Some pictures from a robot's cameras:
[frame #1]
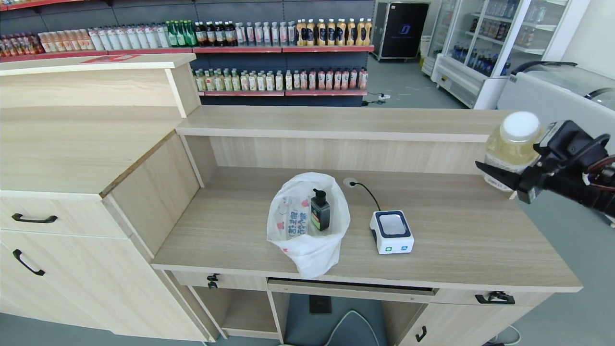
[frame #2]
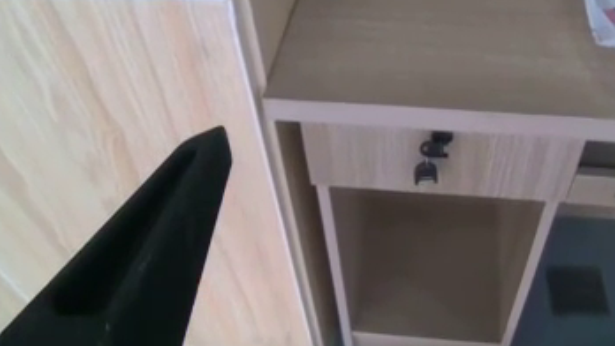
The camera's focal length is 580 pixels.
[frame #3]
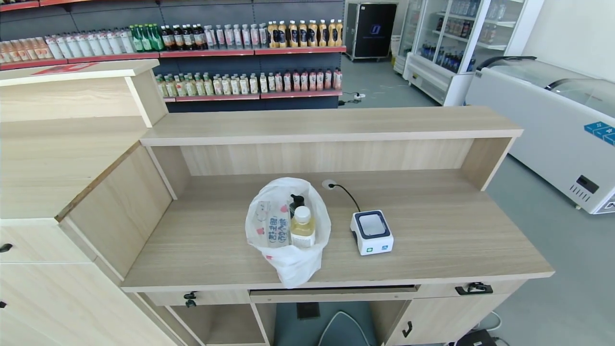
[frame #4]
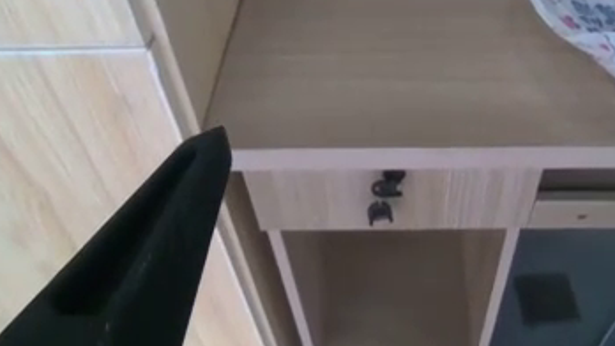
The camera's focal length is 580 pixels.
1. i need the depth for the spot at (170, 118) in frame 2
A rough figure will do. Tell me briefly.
The depth is 58 centimeters.
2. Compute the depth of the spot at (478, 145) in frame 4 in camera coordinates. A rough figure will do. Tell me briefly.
Approximately 48 centimeters.
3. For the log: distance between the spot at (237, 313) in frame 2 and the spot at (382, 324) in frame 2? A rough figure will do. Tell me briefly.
Roughly 25 centimeters.
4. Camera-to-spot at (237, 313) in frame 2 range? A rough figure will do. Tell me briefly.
Roughly 86 centimeters.
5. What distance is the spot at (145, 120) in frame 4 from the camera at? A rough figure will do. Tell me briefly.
Estimated at 49 centimeters.
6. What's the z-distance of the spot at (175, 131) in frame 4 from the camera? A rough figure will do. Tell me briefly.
Roughly 49 centimeters from the viewpoint.
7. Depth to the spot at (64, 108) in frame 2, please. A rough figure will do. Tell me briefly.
Roughly 59 centimeters.
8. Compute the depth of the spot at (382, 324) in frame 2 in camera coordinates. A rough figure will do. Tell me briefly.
Maybe 95 centimeters.
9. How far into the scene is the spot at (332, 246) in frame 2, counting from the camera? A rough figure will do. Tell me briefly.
I'd estimate 75 centimeters.
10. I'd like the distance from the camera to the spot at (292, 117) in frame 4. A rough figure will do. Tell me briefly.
Depth: 52 centimeters.
